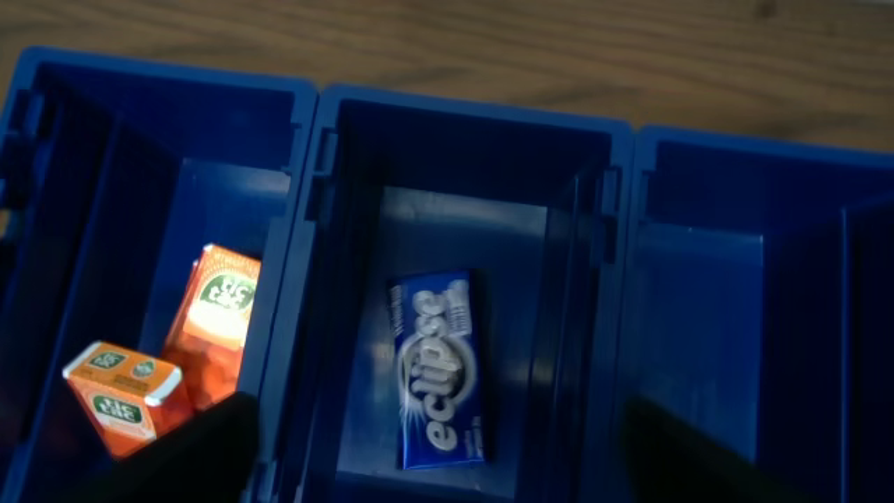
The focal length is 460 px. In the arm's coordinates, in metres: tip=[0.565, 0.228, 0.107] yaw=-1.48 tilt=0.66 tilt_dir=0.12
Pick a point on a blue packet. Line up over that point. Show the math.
Blue packet: at (440, 366)
Where the gripper would land: (450, 366)
Gap right in the picture ≈ -0.003 m
Gap up in the picture ≈ -0.001 m
Picture right, in the arm's axes = (cos(yaw), sin(yaw)) = (cos(-1.48), sin(-1.48)) = (0.091, -0.996)
Picture up, in the arm's axes = (-sin(yaw), cos(yaw)) = (0.996, 0.091)
Move = gap right * picture right + gap up * picture up = -0.003 * (0.091, -0.996) + (-0.001) * (0.996, 0.091) = (-0.001, 0.003) m
Target = tip + move = (0.565, 0.228) + (-0.001, 0.003) = (0.564, 0.231) m
Length of the move = sqrt((-0.001)^2 + 0.003^2) = 0.003 m
Already lined up (within 0.02 m)? 0.003 < 0.02, so yes
